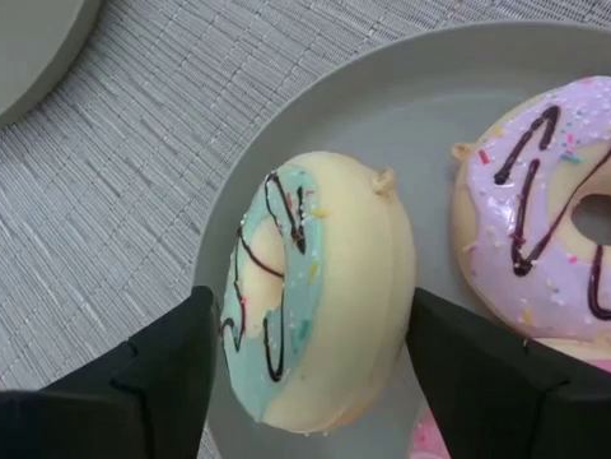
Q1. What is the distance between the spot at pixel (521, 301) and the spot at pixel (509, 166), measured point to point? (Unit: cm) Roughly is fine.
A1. 4 cm.

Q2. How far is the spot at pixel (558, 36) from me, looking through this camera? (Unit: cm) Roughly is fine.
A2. 14 cm.

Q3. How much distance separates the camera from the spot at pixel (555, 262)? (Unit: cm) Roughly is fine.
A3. 11 cm.

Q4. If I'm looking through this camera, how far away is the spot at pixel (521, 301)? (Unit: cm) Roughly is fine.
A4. 12 cm.

